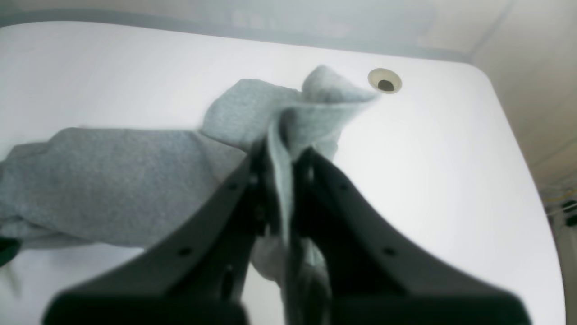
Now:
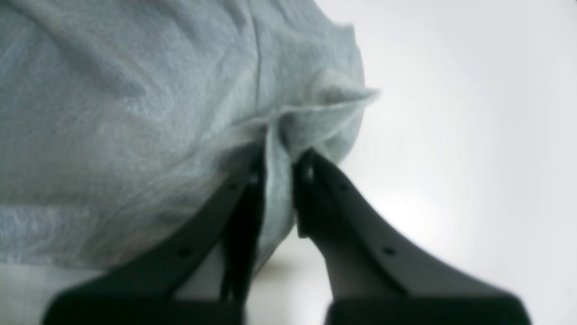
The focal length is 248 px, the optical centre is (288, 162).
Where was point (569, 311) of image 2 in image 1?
out of view
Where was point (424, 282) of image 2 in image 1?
on the gripper
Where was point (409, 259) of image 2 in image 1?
on the gripper
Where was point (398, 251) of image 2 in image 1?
on the gripper
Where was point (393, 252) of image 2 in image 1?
on the gripper
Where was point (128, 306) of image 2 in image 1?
on the gripper
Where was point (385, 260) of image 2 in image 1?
on the gripper
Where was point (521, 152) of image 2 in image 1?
out of view
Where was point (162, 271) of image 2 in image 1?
on the gripper
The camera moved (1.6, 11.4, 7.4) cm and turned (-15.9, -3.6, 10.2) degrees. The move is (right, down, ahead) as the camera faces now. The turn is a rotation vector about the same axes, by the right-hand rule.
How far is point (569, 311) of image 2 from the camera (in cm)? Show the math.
Same point in image 1: out of view, so can't triangulate
Depth by eye ≈ 21.5 cm
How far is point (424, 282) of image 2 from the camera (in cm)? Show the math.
Same point in image 1: it moves with the camera, so can't triangulate
Depth by eye ≈ 5.0 cm
